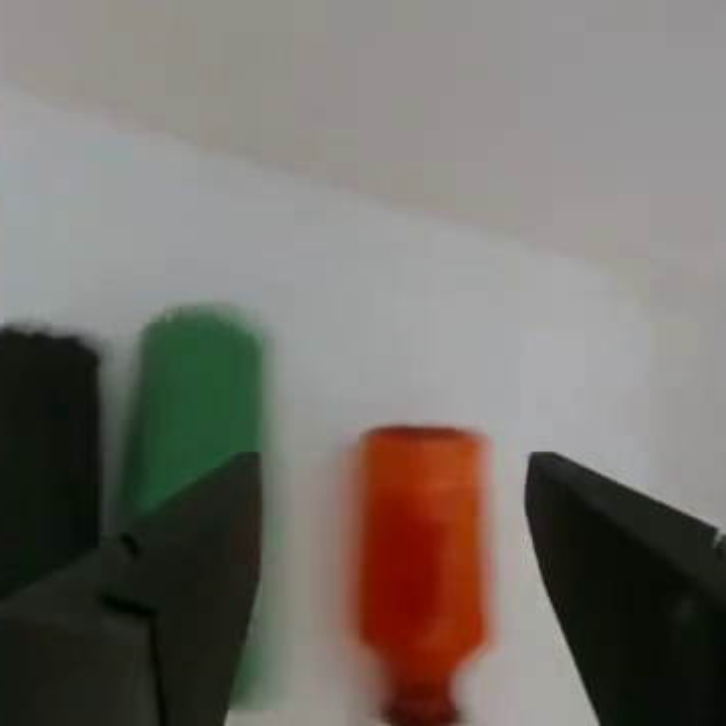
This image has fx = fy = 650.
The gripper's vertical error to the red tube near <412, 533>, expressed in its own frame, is 60mm down.
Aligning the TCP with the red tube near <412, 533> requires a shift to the right.
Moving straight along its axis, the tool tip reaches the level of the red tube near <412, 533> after 69mm.
